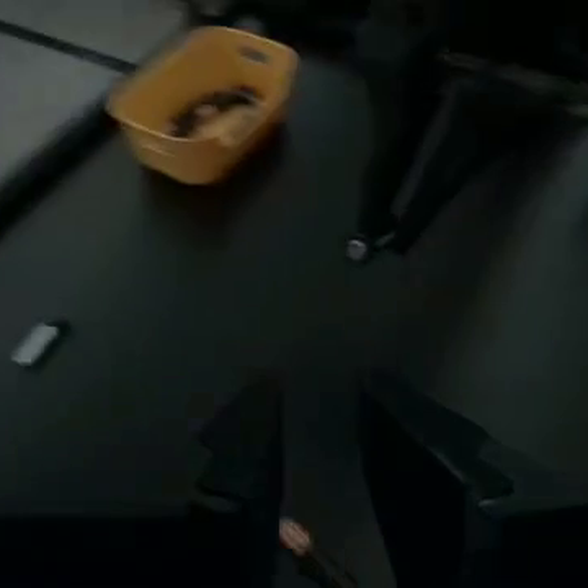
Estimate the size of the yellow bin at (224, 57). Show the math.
Actual size: about 16.4 cm
Opposite edges: (140, 161), (268, 40)
Size in the image = sqrt((268 - 140)^2 + (161 - 40)^2) = 176 px
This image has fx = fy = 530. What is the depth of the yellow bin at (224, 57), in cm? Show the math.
Distance from the camera = focal length * actual size / size in the image = 530 * 16.4 / 176 = 49.4 cm
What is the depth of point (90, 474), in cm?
32.5
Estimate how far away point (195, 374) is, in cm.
35.8
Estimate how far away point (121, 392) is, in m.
0.354
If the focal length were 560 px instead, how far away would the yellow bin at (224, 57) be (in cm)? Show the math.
Distance from the camera = focal length * actual size / size in the image = 560 * 16.4 / 176 = 52.2 cm
